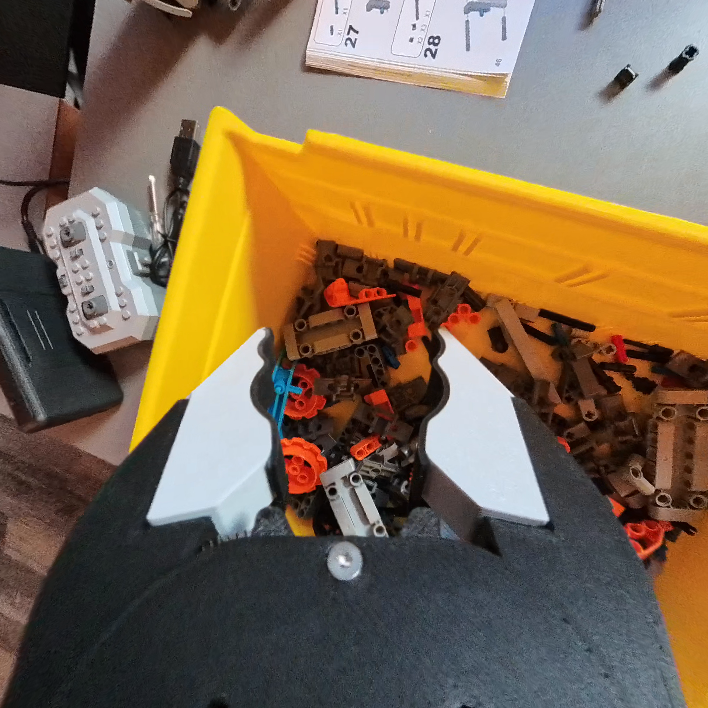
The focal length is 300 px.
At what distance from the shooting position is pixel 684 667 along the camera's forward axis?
0.151 m

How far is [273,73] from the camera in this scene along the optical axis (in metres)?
0.195

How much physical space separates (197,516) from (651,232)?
5.25 inches

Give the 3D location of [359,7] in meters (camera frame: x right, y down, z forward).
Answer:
(0.003, -0.210, 0.180)

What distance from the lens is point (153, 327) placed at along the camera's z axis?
0.206m

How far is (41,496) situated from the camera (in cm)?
124.3

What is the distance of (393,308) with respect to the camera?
0.590 ft

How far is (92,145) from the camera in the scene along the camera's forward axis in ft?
0.740

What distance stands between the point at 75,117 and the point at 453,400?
0.350 m

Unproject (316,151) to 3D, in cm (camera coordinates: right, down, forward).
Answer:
(-1.3, -6.7, 9.9)

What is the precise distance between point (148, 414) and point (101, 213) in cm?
15.9

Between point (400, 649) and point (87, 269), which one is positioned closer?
point (400, 649)

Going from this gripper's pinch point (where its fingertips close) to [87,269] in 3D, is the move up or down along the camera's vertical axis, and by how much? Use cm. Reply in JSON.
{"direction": "up", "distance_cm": 4.1}

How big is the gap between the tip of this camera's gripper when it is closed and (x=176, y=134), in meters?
0.199

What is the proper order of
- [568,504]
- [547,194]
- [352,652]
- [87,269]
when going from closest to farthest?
[352,652], [568,504], [547,194], [87,269]

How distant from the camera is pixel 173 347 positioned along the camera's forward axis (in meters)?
0.117

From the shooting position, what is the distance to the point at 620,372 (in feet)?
0.559

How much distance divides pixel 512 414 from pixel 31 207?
1.212 feet

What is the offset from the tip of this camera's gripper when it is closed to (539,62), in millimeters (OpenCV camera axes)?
(105, -150, 14)

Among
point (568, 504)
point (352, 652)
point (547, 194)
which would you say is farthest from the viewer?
point (547, 194)

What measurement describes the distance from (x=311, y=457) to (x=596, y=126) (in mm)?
250

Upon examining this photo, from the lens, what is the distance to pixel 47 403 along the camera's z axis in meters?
0.192

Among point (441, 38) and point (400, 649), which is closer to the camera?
point (400, 649)

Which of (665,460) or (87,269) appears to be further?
(87,269)

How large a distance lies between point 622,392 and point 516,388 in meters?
0.060

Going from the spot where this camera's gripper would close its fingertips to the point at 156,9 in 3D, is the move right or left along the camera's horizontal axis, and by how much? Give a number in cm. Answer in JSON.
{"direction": "left", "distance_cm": 13.6}

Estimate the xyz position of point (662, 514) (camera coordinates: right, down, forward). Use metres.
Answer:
(0.167, 0.087, 0.161)
